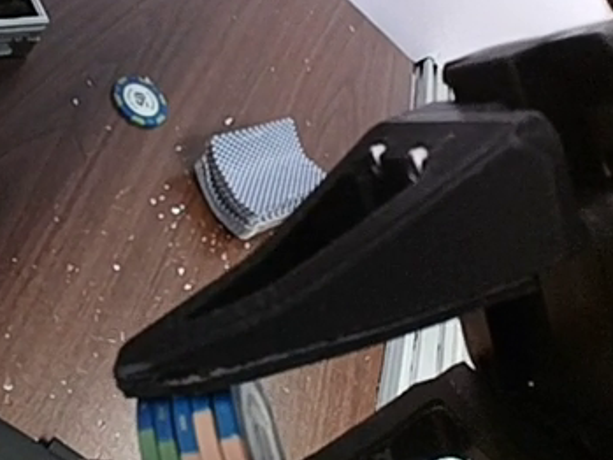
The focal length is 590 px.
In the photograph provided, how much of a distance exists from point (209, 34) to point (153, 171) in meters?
0.167

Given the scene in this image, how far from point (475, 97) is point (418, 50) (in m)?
0.723

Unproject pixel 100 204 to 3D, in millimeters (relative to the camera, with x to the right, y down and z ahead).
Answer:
(-113, -13, 313)

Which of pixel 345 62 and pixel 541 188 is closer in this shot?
pixel 541 188

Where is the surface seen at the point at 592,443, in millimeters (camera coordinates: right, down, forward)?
(53, 39, 96)

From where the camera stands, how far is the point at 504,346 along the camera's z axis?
0.126 m

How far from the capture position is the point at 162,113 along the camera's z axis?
0.379 m

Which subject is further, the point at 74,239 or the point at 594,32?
the point at 74,239

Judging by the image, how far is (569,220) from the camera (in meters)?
0.077

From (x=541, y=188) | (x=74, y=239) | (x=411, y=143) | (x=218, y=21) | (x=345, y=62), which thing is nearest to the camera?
(x=541, y=188)

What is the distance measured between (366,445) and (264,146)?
28.8cm

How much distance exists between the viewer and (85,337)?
0.271m

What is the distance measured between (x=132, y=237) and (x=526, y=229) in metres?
0.273

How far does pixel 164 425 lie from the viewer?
0.090 metres

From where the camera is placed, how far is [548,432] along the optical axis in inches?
4.22

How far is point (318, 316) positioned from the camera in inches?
3.34

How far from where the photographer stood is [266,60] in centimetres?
50.2

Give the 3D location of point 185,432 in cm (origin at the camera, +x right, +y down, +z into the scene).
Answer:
(-1.8, 3.2, 8.8)

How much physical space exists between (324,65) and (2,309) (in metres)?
0.414

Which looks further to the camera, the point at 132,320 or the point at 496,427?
the point at 132,320

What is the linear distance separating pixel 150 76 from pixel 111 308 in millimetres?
178

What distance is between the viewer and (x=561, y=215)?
7.6 cm

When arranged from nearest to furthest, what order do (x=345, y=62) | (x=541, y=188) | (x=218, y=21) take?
(x=541, y=188)
(x=218, y=21)
(x=345, y=62)
